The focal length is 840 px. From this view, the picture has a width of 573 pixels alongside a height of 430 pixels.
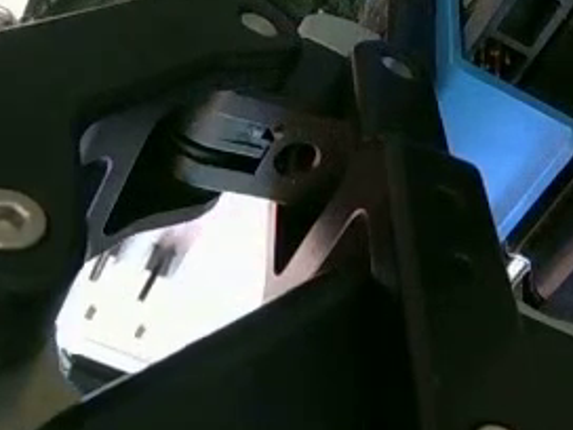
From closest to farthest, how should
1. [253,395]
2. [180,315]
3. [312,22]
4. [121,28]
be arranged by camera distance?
[253,395] < [121,28] < [312,22] < [180,315]

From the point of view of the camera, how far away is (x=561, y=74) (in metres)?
0.13

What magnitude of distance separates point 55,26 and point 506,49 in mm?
74

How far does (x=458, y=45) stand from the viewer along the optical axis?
5.16 inches

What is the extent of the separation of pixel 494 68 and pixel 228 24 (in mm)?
52

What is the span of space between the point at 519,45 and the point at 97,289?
56.6 centimetres

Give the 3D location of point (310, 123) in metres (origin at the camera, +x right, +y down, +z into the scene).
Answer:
(0.003, -0.012, 0.106)

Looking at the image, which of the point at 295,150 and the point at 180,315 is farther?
the point at 180,315

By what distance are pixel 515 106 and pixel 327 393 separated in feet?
0.22

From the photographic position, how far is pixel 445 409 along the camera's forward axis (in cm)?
6.7

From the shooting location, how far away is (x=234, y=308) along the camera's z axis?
657 mm

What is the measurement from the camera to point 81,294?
0.67 m

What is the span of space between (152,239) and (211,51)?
525mm

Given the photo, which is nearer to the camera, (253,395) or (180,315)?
(253,395)

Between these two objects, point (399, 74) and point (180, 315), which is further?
point (180, 315)

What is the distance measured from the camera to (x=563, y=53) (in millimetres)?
131

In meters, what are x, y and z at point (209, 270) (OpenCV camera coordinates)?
(-0.054, 0.039, 0.634)

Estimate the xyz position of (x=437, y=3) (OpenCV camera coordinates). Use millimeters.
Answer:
(27, -39, 148)

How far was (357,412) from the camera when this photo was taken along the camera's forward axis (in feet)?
0.24

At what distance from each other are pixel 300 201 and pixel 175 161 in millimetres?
17

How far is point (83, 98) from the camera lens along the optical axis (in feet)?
0.28

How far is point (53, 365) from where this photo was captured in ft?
0.24

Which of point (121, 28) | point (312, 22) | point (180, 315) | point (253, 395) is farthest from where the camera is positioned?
point (180, 315)
